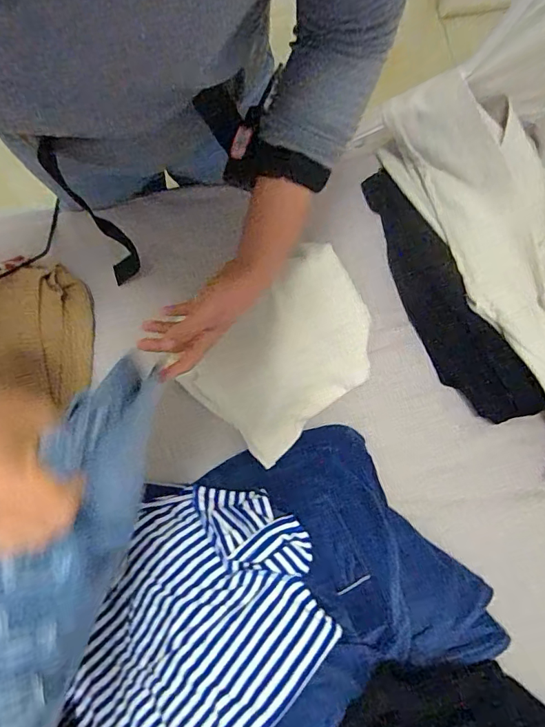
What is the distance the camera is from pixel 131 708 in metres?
0.481

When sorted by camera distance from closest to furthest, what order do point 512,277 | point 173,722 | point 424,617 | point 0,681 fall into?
point 0,681 → point 173,722 → point 424,617 → point 512,277

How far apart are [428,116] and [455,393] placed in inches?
14.06

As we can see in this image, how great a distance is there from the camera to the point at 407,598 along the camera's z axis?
0.522 meters

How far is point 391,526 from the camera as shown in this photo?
550mm

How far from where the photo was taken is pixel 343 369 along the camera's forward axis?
61.4cm

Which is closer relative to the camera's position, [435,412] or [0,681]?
[0,681]

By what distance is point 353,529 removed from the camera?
553 millimetres

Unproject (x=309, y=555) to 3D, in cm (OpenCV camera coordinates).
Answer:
(4.3, 21.9, 52.0)

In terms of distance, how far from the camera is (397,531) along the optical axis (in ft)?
1.800

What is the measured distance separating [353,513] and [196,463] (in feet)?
0.845

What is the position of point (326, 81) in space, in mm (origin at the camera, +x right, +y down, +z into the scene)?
(41, -214, 354)

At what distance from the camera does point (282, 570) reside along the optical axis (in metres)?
0.506

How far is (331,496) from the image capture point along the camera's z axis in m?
0.575

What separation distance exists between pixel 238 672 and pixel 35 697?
0.233 m

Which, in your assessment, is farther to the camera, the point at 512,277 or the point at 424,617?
the point at 512,277

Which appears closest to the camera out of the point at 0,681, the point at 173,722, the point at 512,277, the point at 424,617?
the point at 0,681

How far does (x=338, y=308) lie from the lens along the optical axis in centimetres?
60.3

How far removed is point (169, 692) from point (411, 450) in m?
0.405

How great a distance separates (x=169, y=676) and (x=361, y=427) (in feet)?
1.242

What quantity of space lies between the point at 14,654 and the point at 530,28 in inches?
28.80

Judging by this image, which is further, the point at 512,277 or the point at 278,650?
the point at 512,277

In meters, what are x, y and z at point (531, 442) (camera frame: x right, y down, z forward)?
(0.346, 0.105, 0.610)
